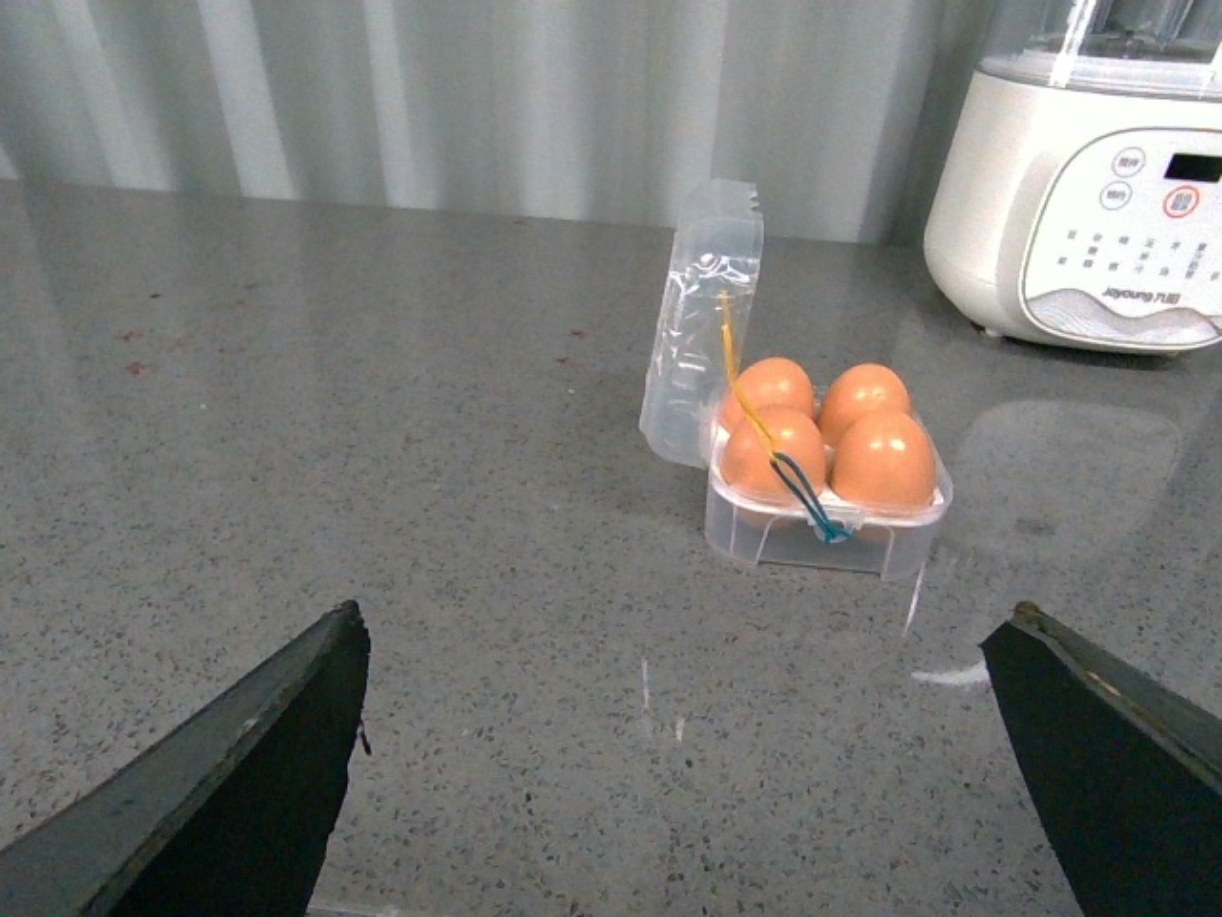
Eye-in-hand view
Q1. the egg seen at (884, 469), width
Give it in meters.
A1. 0.039

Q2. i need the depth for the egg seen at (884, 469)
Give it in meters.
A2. 0.298

